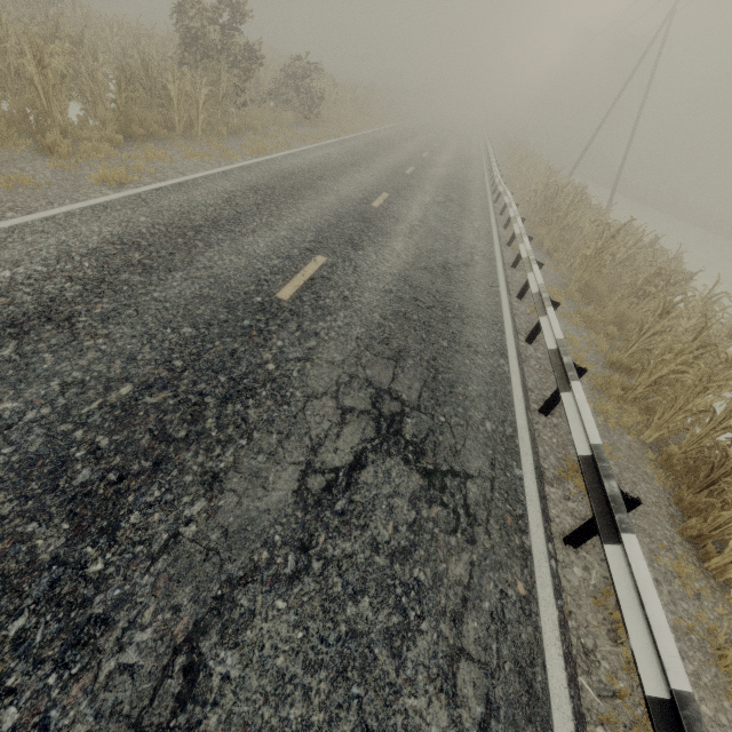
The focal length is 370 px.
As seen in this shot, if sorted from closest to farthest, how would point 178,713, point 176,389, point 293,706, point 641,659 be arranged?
point 178,713 < point 293,706 < point 641,659 < point 176,389

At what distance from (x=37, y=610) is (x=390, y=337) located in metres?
4.24

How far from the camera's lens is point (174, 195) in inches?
272

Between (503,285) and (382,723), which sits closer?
(382,723)

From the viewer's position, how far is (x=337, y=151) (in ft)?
46.1

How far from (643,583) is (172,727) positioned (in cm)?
297

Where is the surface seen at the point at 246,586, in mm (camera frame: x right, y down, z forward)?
(-794, 1463, 2432)

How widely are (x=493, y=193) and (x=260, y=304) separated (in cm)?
1689

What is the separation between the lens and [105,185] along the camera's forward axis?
267 inches

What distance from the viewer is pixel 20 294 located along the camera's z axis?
3840 millimetres

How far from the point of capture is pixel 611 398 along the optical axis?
6258 mm

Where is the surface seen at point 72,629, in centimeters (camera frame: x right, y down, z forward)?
(-163, 146, 203)

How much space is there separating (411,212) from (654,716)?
10.5 metres

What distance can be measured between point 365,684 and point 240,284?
4560 millimetres

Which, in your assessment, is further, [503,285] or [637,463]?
[503,285]

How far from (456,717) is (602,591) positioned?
1995mm

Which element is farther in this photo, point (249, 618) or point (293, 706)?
point (249, 618)

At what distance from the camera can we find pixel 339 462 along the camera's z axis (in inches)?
133

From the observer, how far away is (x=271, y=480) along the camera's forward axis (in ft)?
9.98

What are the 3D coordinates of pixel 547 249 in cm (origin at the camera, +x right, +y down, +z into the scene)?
(636, -407, 1284)

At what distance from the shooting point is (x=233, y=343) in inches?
163

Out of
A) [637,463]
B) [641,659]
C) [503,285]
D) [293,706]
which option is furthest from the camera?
[503,285]

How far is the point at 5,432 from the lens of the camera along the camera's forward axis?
8.90ft
